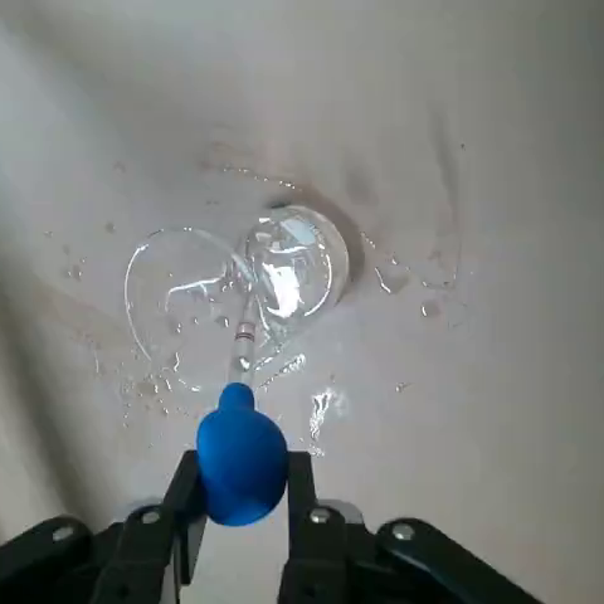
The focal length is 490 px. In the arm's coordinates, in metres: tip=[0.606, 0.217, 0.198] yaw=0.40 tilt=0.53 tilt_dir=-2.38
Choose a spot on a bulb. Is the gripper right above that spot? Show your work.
Bulb: pixel (242, 459)
Spot straight below the gripper: (409, 308)
Gap right in the picture: about 0.007 m (as if seen from straight overhead; perspective puts the point's pixel left of the landing spot)
Gap up in the picture: about 0.018 m (as if seen from straight overhead; perspective puts the point's pixel below the landing spot)
Picture right, in the arm's axes = (cos(yaw), sin(yaw)) = (cos(0.40), sin(0.40)) = (0.921, 0.389)
Picture up, in the arm's axes = (-sin(yaw), cos(yaw)) = (-0.389, 0.921)
Move = gap right * picture right + gap up * picture up = 0.007 * (0.921, 0.389) + 0.018 * (-0.389, 0.921) = (-0.001, 0.019) m
New position = tip + move = (0.606, 0.217) + (-0.001, 0.019) = (0.605, 0.236) m
Distance to move = sqrt((-0.001)^2 + 0.019^2) = 0.019 m
Lined up (within 0.02 m)? 0.019 < 0.02, so yes
